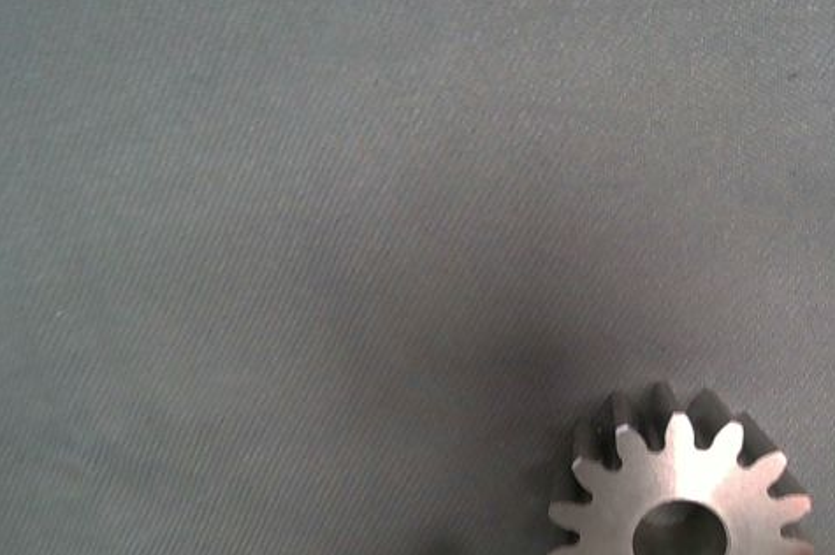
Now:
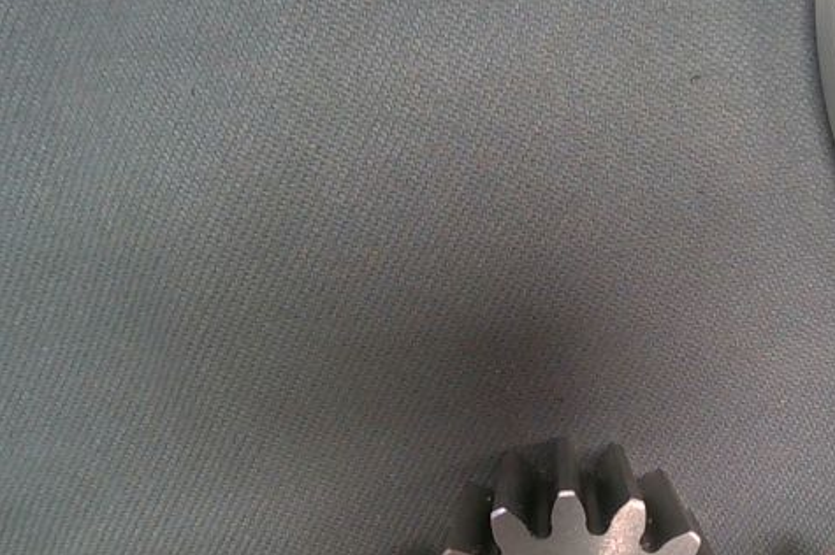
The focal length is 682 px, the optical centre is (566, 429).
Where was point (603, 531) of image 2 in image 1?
[707, 447]
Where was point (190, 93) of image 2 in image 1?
[374, 85]
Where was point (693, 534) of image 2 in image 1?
[780, 455]
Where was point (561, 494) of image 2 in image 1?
[674, 416]
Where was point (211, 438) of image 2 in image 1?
[369, 372]
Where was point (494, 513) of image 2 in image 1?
[618, 430]
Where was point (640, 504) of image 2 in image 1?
[739, 427]
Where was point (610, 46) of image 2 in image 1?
[722, 49]
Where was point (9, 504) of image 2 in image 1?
[202, 423]
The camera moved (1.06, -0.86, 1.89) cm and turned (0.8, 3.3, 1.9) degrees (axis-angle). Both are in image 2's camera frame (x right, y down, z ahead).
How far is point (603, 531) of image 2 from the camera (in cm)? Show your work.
In image 1: (707, 447)
Lens distortion: small
With the camera's turn undone = (707, 447) rotated by (-0.8, -3.3, -1.9) degrees = (667, 452)
Shift in y = 452 - 531 = -79 px
Pixels from centre = 452 - 429 = 23 px
Depth = (focal length * move down - pixels from centre * move ahead) / shift = (682 * (-0.86) - 23 * 1.89) / (-79) = (-586.52 - 43.47) / (-79) = -629.99 / (-79) = 8.0 cm
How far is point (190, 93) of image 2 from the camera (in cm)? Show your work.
In image 1: (374, 85)
Lens distortion: small
With the camera's turn undone = (374, 85) rotated by (-0.8, -3.3, -1.9) degrees = (321, 98)
Shift in x = 321 - 190 = 131 px
Pixels from centre = 321 - 566 = -245 px
Depth = (focal length * move right - pixels from centre * move ahead) / shift = (682 * 1.06 - (-245) * 1.89) / 131 = (722.92 - (-463.05)) / 131 = 1185.97 / 131 = 9.1 cm
